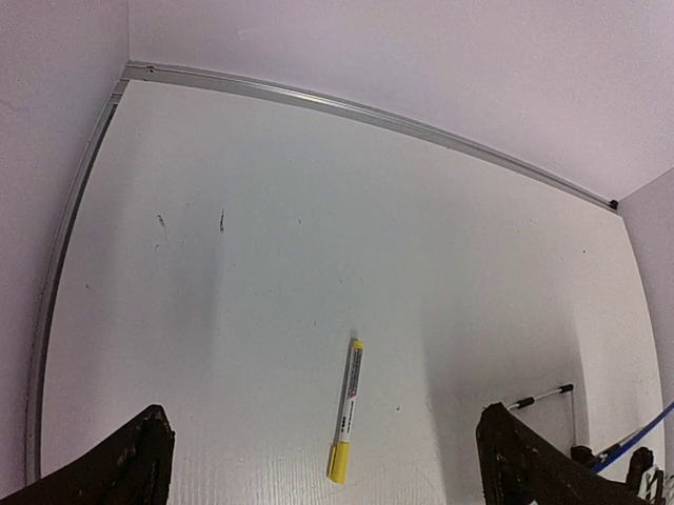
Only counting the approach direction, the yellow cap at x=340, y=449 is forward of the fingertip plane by 5 in.
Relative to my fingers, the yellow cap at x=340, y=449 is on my right.
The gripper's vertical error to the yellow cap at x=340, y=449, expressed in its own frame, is 8 in down.
